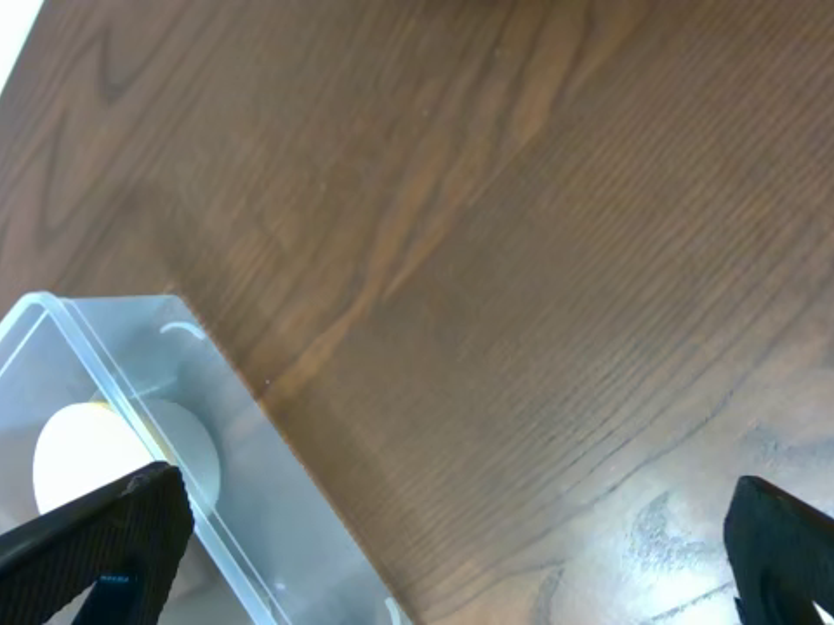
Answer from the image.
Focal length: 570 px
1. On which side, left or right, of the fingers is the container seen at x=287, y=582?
Left
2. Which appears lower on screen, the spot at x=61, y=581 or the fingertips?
The spot at x=61, y=581
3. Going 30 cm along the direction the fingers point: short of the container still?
Nope
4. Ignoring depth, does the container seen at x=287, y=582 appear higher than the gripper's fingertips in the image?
Nope
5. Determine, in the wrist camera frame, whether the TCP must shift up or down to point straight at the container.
Down
